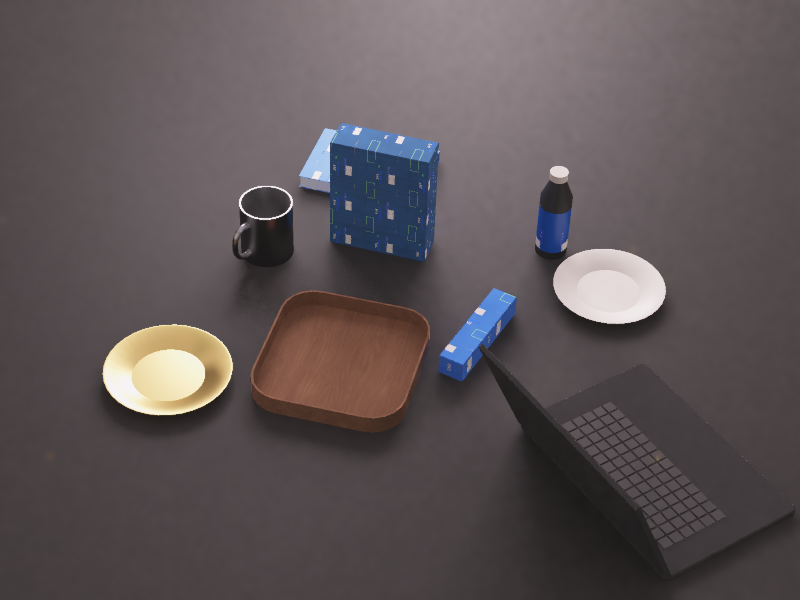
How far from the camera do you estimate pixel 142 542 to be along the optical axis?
235.5 cm

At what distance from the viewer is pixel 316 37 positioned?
328.4cm

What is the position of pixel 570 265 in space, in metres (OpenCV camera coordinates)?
(0.278, -0.056, 2.788)

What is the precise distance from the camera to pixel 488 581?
2320 millimetres

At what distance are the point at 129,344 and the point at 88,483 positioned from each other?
10.76 inches

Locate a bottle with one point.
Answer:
(554, 215)

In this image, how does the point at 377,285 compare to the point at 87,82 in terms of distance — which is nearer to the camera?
the point at 377,285

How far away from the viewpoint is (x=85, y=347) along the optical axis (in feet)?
8.651

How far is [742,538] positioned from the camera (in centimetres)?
237.3

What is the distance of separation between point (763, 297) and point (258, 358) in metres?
0.826

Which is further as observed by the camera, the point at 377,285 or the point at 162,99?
the point at 162,99

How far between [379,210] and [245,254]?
0.749 ft

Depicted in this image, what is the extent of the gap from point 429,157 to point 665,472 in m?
0.619

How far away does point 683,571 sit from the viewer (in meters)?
2.329

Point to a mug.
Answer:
(265, 227)

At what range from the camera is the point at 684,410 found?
2.553 meters

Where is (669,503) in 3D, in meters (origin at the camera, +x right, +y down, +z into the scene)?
(0.381, 0.288, 2.415)

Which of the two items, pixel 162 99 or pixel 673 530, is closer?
pixel 673 530

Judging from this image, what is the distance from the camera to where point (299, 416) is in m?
2.534
